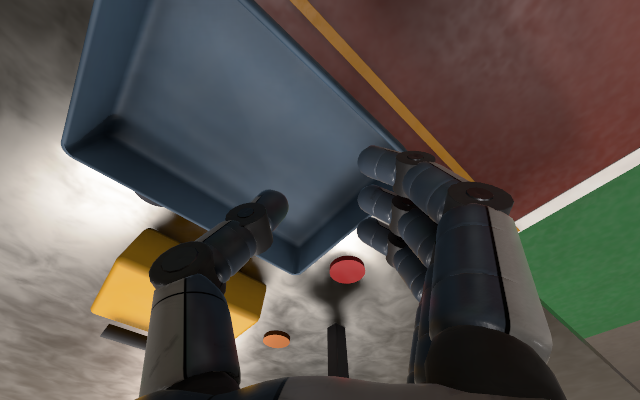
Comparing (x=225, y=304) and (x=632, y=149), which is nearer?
(x=225, y=304)

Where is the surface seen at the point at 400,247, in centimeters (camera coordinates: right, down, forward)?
(4.1, 2.4, 12.0)

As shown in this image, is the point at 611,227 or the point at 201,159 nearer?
the point at 201,159

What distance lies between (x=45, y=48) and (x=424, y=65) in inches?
41.48

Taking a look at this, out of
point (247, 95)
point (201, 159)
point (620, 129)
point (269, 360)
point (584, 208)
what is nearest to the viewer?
point (247, 95)

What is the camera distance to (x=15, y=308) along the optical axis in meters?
0.40

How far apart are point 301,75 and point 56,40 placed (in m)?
0.20

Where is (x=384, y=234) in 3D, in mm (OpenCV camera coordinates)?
(36, 19, 130)

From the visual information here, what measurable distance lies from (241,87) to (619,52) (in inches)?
57.99

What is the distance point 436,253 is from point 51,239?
460mm

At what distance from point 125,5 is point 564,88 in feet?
4.71

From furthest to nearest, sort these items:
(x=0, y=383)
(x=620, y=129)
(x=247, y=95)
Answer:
(x=620, y=129)
(x=0, y=383)
(x=247, y=95)

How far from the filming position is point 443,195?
0.08m

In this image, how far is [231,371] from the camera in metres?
0.06

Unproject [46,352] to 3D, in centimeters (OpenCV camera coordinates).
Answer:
(-56.9, 31.7, 48.7)

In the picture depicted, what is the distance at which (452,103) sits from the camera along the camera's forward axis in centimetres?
100.2

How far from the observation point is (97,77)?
6.71 inches

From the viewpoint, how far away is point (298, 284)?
0.36 metres

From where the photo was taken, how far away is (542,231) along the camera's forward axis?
1393 millimetres

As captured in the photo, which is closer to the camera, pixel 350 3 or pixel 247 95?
pixel 247 95

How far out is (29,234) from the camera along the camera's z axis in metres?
0.30

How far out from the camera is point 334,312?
39.7cm

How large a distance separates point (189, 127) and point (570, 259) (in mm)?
2228
